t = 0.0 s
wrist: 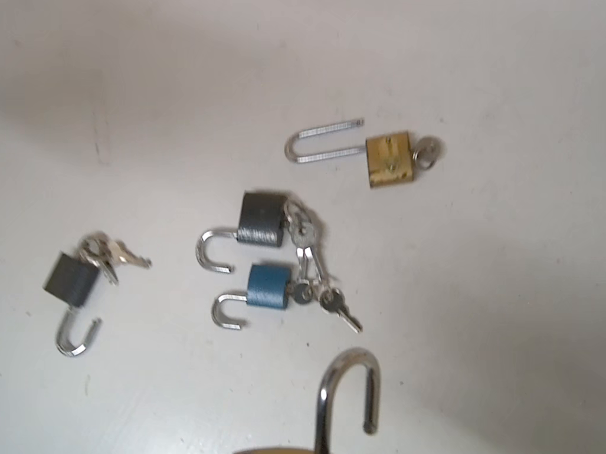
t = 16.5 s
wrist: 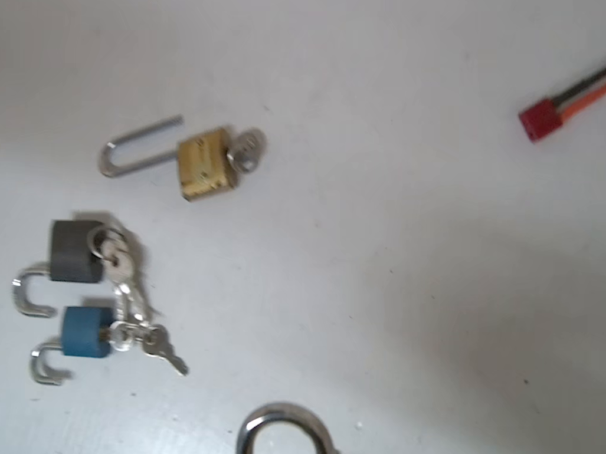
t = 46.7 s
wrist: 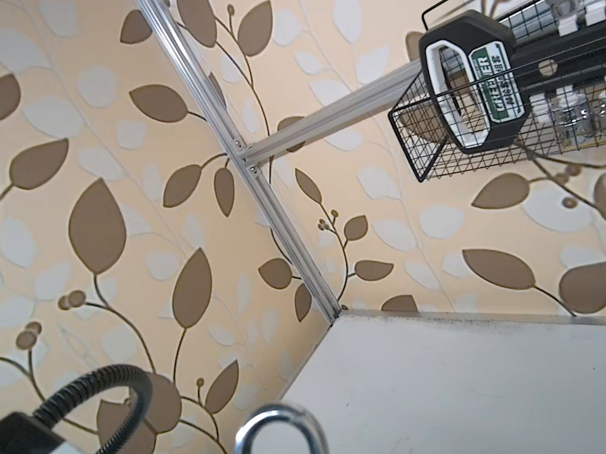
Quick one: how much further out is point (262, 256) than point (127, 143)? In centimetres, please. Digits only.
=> 17.3
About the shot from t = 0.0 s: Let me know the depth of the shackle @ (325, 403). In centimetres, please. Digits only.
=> 10.3
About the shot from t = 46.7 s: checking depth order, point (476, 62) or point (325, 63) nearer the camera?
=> point (476, 62)
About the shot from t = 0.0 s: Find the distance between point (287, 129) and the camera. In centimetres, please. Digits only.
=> 28.2
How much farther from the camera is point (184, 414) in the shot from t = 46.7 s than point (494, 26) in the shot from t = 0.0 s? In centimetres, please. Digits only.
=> 47.0
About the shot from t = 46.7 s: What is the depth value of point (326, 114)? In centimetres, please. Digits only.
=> 67.8
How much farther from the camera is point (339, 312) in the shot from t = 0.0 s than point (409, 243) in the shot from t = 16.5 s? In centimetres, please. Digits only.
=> 5.3
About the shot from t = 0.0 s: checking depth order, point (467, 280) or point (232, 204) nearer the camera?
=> point (467, 280)
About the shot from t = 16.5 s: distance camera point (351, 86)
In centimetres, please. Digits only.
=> 20.1
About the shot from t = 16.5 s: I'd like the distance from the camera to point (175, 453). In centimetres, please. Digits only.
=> 18.0
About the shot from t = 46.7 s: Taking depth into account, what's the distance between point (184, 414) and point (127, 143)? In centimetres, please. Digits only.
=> 50.1
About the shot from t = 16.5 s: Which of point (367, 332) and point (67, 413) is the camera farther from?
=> point (67, 413)
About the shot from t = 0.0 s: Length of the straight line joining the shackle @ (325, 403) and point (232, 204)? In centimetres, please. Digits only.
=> 18.7
